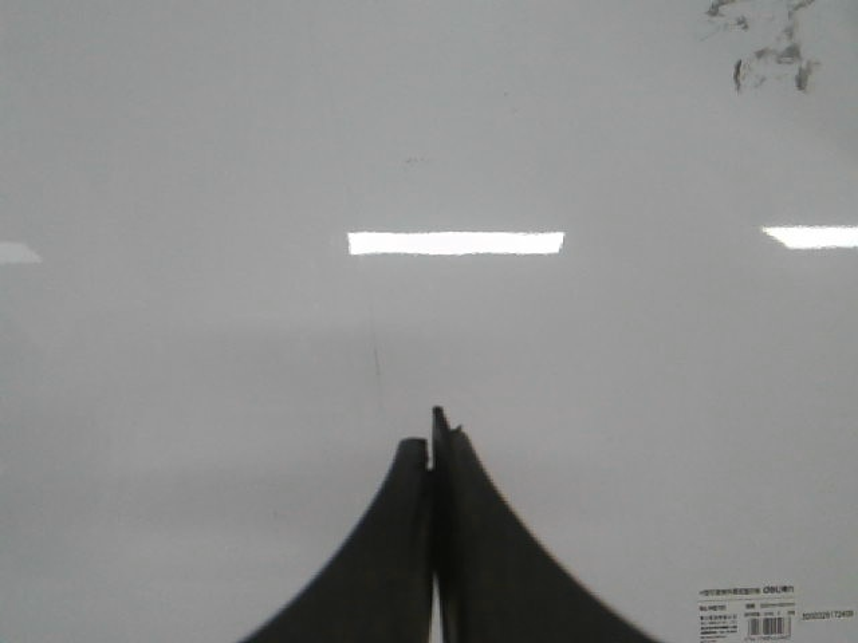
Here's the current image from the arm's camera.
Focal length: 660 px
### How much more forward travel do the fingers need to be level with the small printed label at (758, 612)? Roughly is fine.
7 inches.

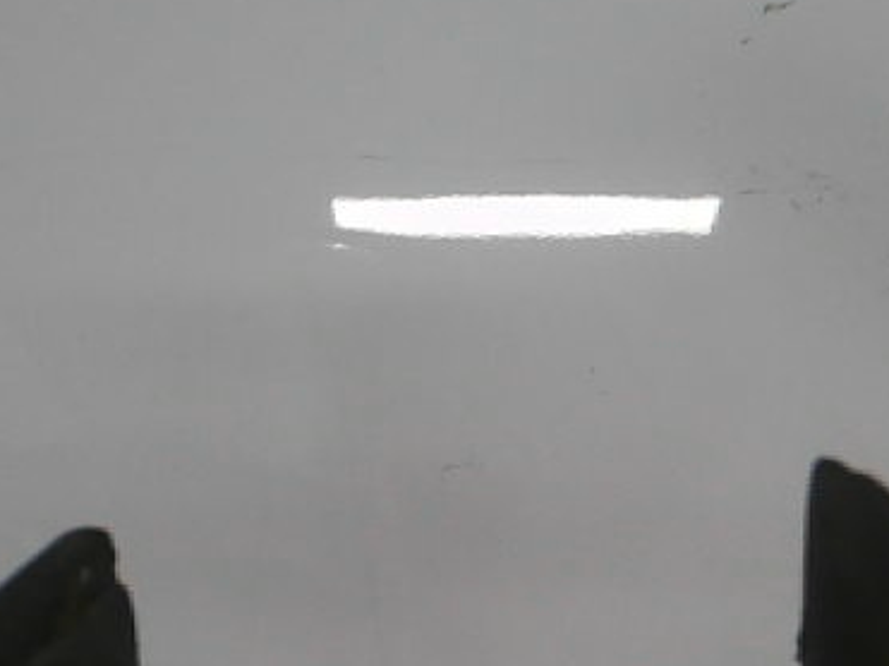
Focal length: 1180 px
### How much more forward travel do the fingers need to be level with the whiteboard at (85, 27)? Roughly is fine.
11 inches.

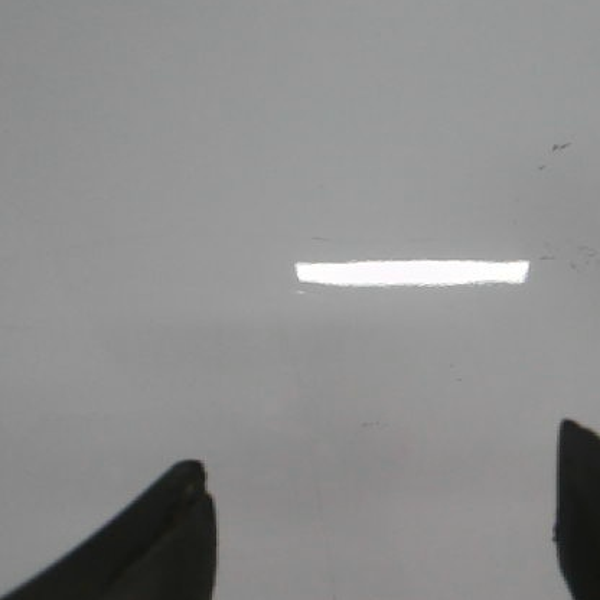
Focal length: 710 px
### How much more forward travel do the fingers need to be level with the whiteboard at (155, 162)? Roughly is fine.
11 inches.

